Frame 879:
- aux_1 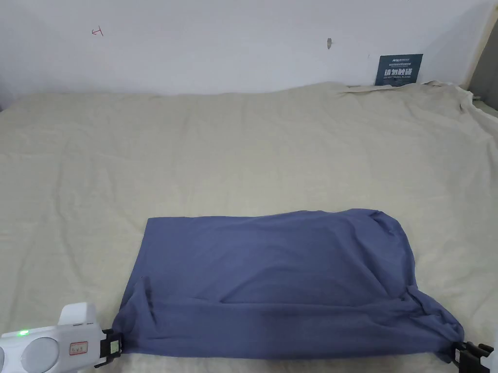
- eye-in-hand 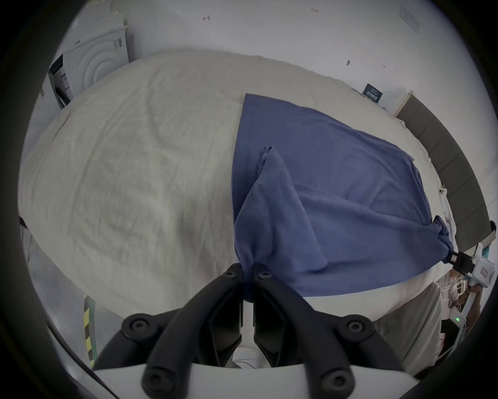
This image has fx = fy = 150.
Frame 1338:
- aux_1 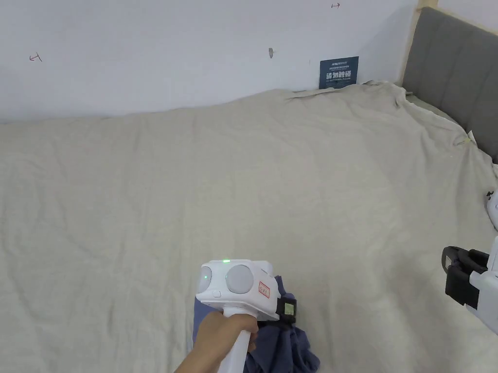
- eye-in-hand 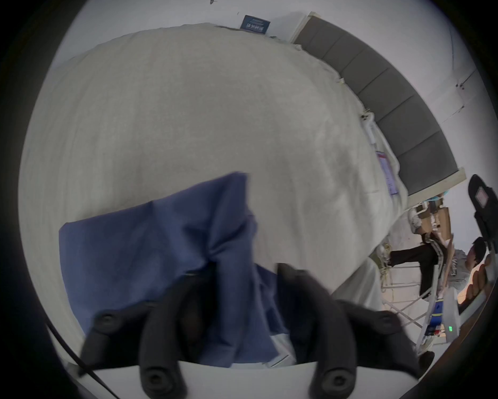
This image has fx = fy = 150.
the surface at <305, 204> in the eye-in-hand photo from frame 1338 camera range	21.1 cm
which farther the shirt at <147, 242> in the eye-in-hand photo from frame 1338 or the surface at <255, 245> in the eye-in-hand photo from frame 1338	the surface at <255, 245> in the eye-in-hand photo from frame 1338
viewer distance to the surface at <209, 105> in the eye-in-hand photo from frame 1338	20.1 cm
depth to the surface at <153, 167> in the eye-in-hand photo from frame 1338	14.9 cm
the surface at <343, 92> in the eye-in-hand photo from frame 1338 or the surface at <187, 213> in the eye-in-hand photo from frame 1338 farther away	the surface at <343, 92> in the eye-in-hand photo from frame 1338
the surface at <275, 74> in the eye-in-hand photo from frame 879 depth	39.9 cm
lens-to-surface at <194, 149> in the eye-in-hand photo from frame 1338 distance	17.4 cm
